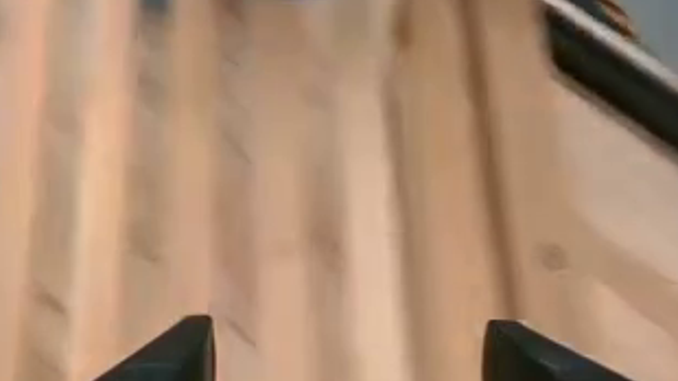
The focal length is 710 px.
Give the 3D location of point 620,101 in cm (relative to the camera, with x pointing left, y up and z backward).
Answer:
(-16.3, 5.1, -43.1)

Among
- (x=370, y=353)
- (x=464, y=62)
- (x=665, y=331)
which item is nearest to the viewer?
(x=370, y=353)

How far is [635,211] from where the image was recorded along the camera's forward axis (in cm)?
41.2

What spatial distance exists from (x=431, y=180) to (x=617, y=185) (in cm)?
22.6

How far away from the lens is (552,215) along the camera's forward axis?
225 millimetres

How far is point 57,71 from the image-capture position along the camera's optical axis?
0.812 feet

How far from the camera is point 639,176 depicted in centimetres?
42.0

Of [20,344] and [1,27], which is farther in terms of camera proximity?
[1,27]

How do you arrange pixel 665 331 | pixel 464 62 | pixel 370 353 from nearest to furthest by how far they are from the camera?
pixel 370 353, pixel 464 62, pixel 665 331

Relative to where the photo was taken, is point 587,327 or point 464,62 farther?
point 464,62

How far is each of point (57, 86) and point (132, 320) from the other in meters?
0.091

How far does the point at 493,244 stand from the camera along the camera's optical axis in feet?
0.740

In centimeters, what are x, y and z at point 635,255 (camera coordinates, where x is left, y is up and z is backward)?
(-16.2, -3.6, -40.2)

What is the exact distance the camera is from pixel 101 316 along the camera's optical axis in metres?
0.203

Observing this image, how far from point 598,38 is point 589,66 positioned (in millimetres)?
18

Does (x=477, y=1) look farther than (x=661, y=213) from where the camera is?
No

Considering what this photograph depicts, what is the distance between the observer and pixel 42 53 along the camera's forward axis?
0.244 m

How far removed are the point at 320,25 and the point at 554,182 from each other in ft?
0.312

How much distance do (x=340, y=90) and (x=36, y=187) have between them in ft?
0.347

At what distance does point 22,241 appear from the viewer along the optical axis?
0.215m

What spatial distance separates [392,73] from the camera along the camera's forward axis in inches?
9.70

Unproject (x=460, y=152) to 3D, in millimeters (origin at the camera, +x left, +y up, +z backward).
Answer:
(-39, 12, -236)

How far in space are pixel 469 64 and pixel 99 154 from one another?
5.08 inches
